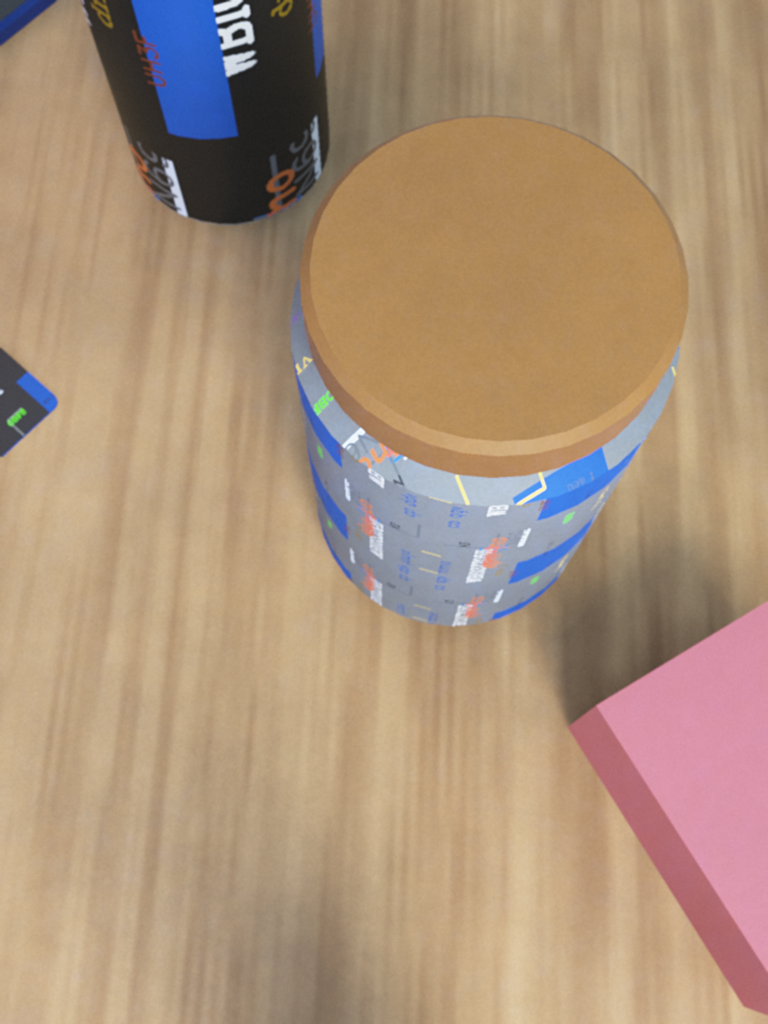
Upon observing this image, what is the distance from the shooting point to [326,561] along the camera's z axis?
12.38 inches

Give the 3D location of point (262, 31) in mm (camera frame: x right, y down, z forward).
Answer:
(-32, -125, 275)

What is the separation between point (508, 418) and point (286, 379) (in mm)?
157

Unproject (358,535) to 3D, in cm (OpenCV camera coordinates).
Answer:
(-0.6, 0.6, 25.5)

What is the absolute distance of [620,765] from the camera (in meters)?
0.27

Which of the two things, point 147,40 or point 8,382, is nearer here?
point 147,40

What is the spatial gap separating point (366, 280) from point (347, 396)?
0.02m

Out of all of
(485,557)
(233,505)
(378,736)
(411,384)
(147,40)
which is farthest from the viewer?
(233,505)

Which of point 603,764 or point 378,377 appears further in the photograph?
point 603,764

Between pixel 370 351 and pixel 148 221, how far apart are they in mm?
189

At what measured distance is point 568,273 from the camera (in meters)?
0.20

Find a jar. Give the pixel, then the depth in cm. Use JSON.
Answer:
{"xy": [480, 357], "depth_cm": 19.2}

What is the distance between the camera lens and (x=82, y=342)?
33.7 cm

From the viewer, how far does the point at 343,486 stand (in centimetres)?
23.1

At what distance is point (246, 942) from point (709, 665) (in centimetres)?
14.1

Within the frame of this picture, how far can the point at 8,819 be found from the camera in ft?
0.95

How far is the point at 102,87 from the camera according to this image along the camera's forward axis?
14.54 inches

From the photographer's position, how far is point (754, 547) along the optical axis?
0.32 metres
